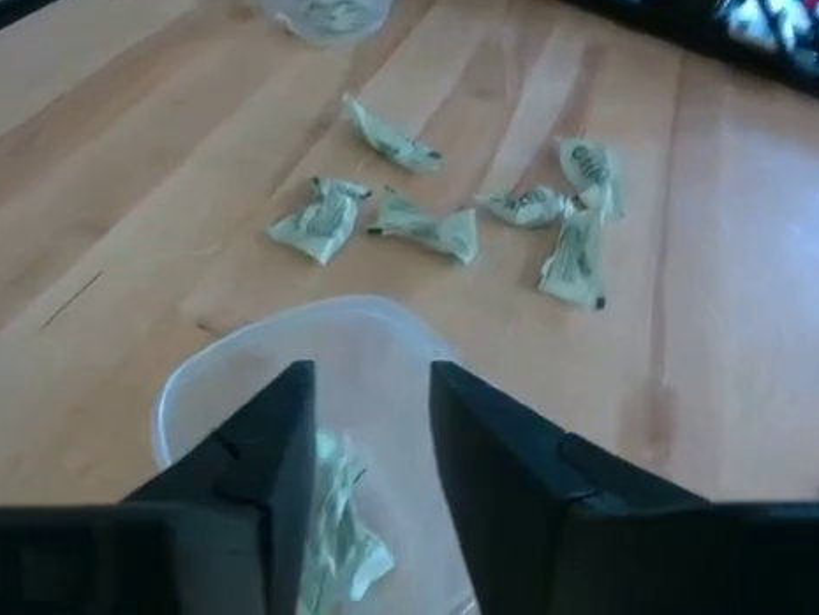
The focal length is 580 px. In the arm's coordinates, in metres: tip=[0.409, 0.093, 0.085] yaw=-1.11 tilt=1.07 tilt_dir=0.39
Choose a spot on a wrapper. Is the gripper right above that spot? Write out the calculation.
Wrapper: at (339, 517)
Going straight down, the gripper lands at: (331, 524)
Error right in the image ~ 0.002 m
Error up in the image ~ 0.002 m
Image right, in the arm's axes = (cos(yaw), sin(yaw)) = (cos(-1.11), sin(-1.11)) = (0.445, -0.896)
Image up, in the arm's axes = (-sin(yaw), cos(yaw)) = (0.896, 0.445)
Move = error right * image right + error up * image up = 0.002 * (0.445, -0.896) + 0.002 * (0.896, 0.445) = (0.003, -0.001) m
New position = tip + move = (0.409, 0.093) + (0.003, -0.001) = (0.412, 0.092) m
Distance to move = sqrt(0.003**2 + (-0.001)**2) = 0.003 m
Lined up (within 0.02 m)? 0.003 < 0.02, so yes
